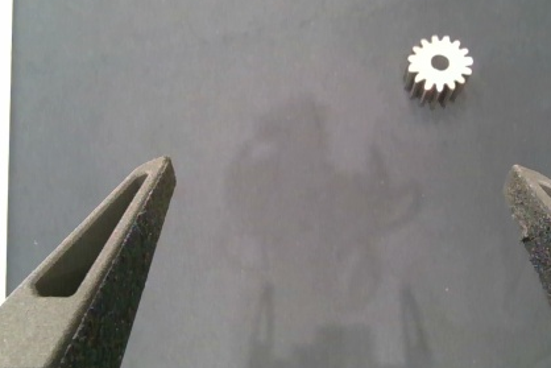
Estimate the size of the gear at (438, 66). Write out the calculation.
Physical span ~ 5.3 cm
Opposite edges: (422, 100), (451, 41)
Span in pixels = sqrt((451 - 422)**2 + (100 - 41)**2) = 66 px
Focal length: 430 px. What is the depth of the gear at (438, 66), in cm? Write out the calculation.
Distance = focal length * physical span / span in pixels = 430 * 5.3 / 66 = 34.5 cm
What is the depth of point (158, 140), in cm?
37.8
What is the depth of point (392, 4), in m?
0.40
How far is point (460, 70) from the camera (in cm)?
34.6
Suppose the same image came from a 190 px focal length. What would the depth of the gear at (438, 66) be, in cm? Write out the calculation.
Distance = focal length * physical span / span in pixels = 190 * 5.3 / 66 = 15.3 cm
